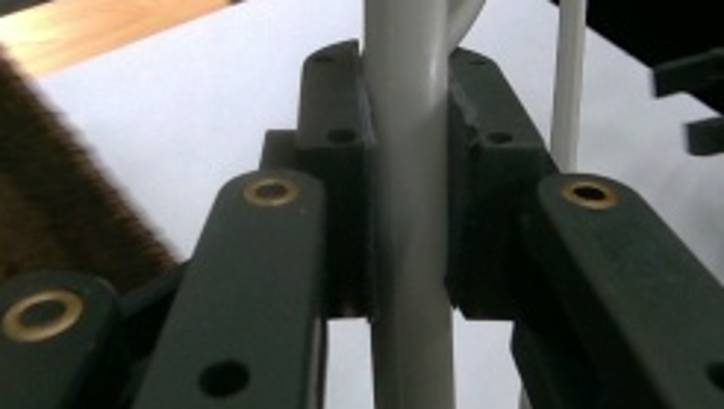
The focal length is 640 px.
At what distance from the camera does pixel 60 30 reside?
50.1cm

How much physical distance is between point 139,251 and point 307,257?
0.22 meters

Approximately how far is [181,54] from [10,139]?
0.17 meters

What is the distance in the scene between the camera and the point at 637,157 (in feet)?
1.75

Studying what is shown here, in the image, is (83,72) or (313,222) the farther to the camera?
(83,72)

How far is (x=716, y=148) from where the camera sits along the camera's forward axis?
0.38 m

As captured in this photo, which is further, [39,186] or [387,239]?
[39,186]

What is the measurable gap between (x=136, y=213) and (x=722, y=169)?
49.8cm

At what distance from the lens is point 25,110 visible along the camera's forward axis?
0.961 feet

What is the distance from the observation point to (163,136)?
43.5cm

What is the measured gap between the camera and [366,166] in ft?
0.29

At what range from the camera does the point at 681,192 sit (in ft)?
1.71

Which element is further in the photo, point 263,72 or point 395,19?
point 263,72

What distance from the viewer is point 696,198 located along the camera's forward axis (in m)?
0.52

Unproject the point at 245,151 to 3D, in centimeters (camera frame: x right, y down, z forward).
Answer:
(-8.1, -3.7, 44.2)

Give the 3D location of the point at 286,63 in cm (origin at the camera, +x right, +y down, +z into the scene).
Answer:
(-6.0, -11.4, 50.9)

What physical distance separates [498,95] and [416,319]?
0.04m

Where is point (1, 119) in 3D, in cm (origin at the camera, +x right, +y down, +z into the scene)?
(-19.1, -4.5, 33.4)

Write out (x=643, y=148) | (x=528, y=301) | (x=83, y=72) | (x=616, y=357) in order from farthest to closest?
(x=643, y=148) > (x=83, y=72) > (x=528, y=301) > (x=616, y=357)

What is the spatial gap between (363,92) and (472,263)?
32 mm

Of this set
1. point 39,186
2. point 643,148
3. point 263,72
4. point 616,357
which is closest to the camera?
point 616,357

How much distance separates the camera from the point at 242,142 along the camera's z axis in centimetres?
44.7

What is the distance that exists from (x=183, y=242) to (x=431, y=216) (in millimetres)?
312
